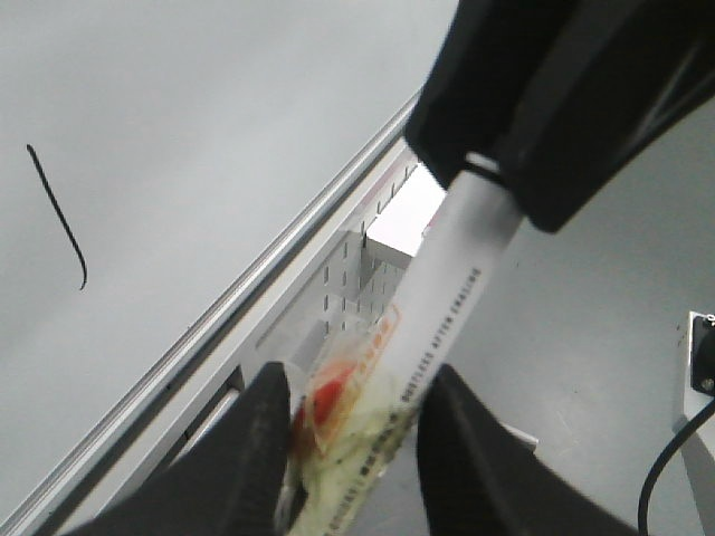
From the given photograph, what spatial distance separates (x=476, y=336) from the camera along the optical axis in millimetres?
1340

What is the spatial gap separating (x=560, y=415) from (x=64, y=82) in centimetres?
121.7

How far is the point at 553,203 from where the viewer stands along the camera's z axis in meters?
0.090

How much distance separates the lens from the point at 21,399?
0.234 meters

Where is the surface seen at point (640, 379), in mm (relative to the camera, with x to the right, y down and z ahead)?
(650, 307, 1279)

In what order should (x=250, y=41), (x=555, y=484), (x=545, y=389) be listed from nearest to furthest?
(x=555, y=484)
(x=250, y=41)
(x=545, y=389)

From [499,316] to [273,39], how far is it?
1.196 metres

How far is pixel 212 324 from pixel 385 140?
23.7cm

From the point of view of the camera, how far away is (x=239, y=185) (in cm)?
31.9

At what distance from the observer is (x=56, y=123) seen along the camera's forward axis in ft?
0.658

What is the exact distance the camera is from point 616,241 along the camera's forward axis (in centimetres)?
160.6

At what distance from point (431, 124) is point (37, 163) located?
0.164 meters

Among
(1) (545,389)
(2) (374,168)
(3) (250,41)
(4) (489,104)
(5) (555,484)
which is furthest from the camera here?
(1) (545,389)

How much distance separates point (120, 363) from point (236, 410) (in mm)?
221

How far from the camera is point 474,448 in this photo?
0.264 ft

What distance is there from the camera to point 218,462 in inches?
2.98

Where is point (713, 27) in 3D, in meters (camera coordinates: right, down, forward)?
(0.050, -0.031, 0.078)

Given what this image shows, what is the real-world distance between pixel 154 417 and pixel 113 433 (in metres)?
0.050

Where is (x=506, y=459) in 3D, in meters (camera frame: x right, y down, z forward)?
(0.021, 0.030, 0.078)

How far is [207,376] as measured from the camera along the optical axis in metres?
0.369

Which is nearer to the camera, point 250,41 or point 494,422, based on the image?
point 494,422

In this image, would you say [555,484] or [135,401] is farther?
[135,401]
